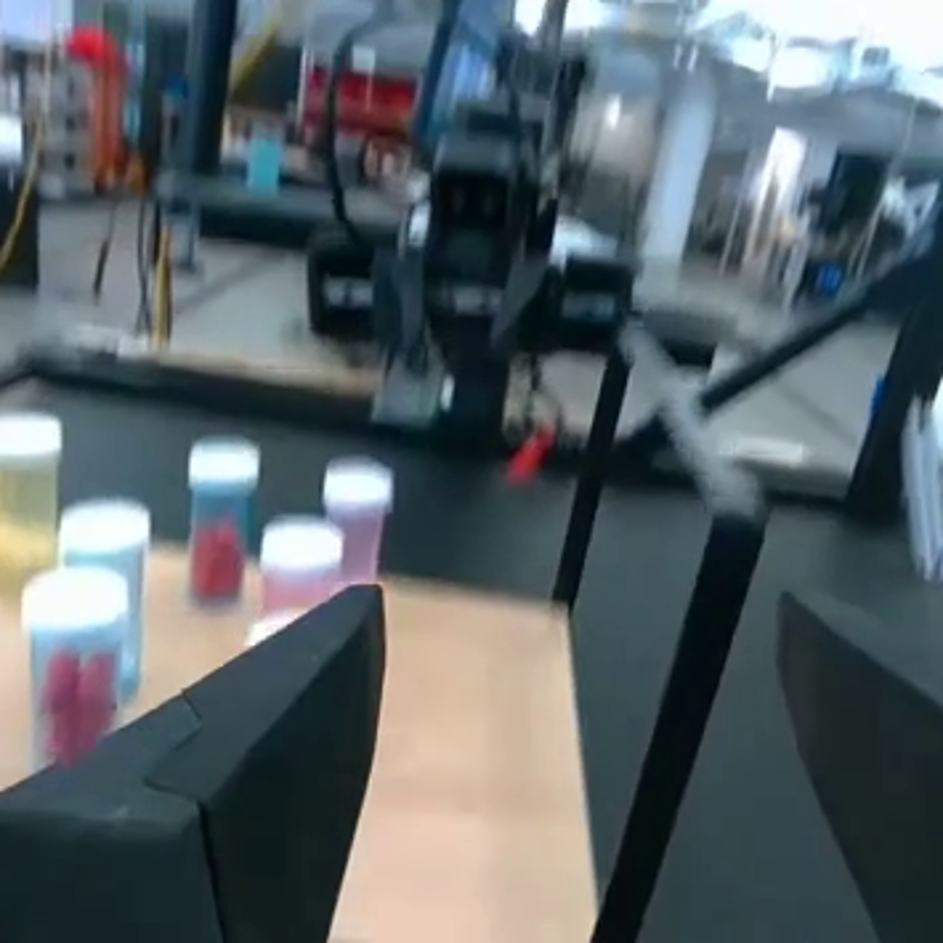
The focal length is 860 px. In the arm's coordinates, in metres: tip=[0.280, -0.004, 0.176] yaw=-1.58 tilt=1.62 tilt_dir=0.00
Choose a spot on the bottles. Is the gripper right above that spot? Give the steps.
Bottles: at (78, 612)
Where the gripper would land: below the image
Error right in the image: about -0.114 m
Error up in the image: about 0.111 m
Image right, in the arm's axes = (cos(yaw), sin(yaw)) = (cos(-1.58), sin(-1.58)) = (-0.009, -1.000)
Image up, in the arm's axes = (-sin(yaw), cos(yaw)) = (1.000, -0.009)
Move = error right * image right + error up * image up = -0.114 * (-0.009, -1.000) + 0.111 * (1.000, -0.009) = (0.112, 0.113) m
New position = tip + move = (0.280, -0.004) + (0.112, 0.113) = (0.392, 0.109) m
Distance to move = sqrt(0.112^2 + 0.113^2) = 0.159 m
Lined up (within 0.02 m)? 0.159 >= 0.02, so no
